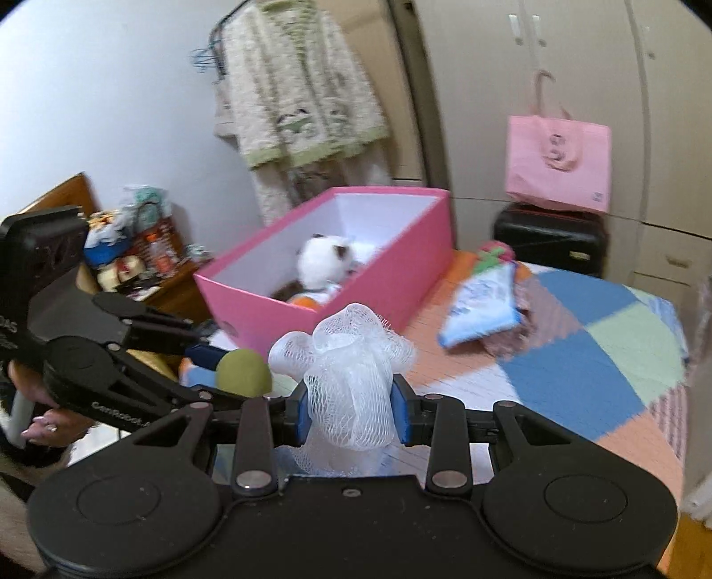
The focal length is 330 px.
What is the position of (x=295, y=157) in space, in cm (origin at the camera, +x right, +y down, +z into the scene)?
(-18.1, -49.8, 99.5)

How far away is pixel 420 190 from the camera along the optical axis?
17.36 inches

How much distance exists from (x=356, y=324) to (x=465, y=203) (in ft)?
3.58

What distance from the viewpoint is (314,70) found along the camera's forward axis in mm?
924

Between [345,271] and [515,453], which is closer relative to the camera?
[515,453]

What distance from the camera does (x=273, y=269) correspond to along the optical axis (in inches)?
18.30

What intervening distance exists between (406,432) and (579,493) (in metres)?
0.06

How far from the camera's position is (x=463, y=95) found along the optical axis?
2.809 feet

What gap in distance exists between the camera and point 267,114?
2.870 feet

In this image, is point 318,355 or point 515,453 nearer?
point 515,453

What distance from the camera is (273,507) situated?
1.94 inches

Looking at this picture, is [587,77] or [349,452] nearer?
[349,452]

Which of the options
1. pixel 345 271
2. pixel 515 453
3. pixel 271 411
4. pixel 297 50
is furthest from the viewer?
pixel 297 50

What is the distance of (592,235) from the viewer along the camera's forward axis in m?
0.70

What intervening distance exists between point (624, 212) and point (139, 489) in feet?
3.92

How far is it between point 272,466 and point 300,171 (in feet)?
5.48

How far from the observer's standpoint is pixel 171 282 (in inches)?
42.80

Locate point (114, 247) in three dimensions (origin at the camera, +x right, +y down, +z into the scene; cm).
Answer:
(-89.1, -23.4, 100.4)

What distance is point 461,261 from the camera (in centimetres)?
47.1

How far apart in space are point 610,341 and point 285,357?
0.34 metres

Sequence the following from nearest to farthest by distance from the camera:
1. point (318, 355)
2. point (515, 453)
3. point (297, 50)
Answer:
point (515, 453)
point (318, 355)
point (297, 50)

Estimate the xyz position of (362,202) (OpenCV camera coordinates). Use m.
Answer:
(0.018, -0.172, 0.515)

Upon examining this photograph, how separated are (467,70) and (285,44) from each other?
1.946 ft
